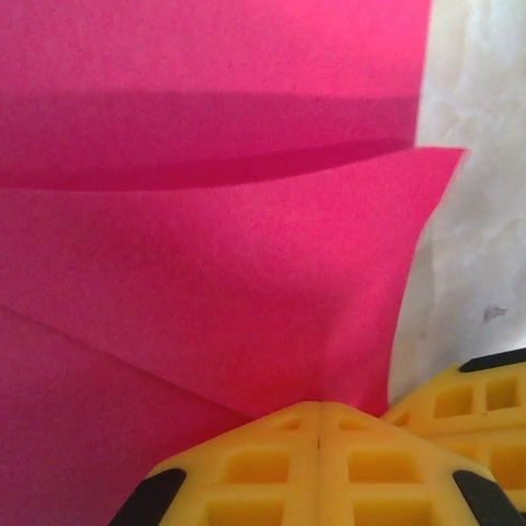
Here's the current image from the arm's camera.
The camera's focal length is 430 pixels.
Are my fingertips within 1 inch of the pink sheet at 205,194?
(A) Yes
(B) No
(B) No
